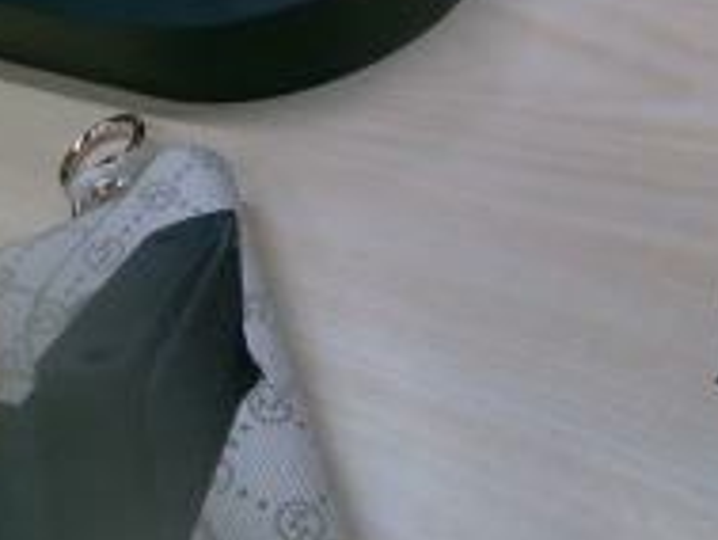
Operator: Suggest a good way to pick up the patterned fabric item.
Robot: Grip it gently by its metal ring
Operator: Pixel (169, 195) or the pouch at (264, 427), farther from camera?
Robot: pixel (169, 195)
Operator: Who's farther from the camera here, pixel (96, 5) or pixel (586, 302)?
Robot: pixel (96, 5)
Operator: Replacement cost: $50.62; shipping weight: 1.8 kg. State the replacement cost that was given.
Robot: The replacement cost is $50.62.
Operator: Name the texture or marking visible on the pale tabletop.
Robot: Light wood grain
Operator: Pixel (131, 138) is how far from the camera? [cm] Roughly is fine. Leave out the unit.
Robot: 24
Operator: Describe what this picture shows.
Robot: A pale item with a repeated circular print and a metal ring lies on a light wooden surface, with a dark gripper part in front of it and a dark rounded object at the top.
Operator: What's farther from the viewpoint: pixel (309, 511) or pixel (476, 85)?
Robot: pixel (476, 85)
